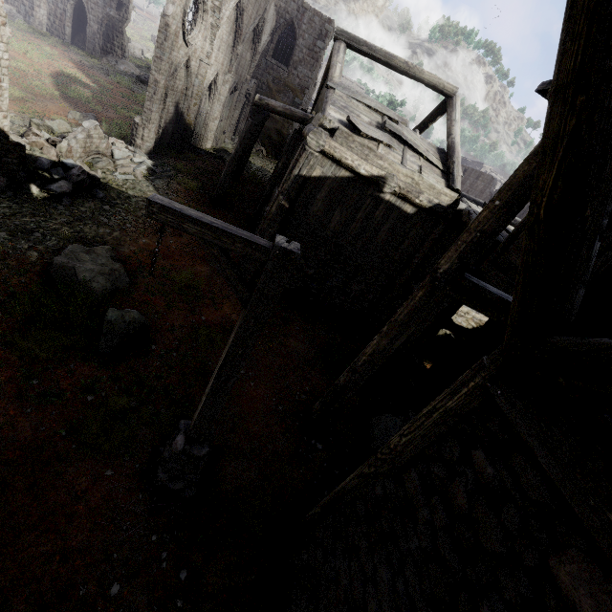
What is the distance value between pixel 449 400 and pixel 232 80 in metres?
25.0

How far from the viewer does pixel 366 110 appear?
977cm

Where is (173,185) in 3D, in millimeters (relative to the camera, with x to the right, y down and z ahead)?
(-5914, -5402, 13664)

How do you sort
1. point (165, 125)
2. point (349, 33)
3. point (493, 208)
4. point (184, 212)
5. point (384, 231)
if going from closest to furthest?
point (184, 212)
point (493, 208)
point (384, 231)
point (349, 33)
point (165, 125)

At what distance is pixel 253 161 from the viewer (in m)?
24.6

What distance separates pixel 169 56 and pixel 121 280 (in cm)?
1164

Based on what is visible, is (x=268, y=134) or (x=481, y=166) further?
(x=481, y=166)

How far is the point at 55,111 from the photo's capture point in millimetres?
15984

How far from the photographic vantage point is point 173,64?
1391 cm

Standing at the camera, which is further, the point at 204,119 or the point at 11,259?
the point at 204,119

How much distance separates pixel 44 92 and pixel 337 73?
16850 millimetres

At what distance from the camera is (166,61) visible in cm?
1338

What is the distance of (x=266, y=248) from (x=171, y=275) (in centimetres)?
704

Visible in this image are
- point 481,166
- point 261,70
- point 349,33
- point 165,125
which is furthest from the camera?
point 481,166

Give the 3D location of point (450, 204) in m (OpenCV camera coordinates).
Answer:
(4.68, -3.29, 9.89)

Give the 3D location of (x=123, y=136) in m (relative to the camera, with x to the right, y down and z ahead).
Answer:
(-9.34, -8.71, 15.70)

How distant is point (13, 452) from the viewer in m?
4.65

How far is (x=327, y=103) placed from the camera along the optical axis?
921 cm

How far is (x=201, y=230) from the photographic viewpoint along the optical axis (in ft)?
9.94

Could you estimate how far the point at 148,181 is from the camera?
41.9 feet

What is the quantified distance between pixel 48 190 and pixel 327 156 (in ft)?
27.6

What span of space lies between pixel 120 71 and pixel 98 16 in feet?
12.8

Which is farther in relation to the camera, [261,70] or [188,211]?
[261,70]
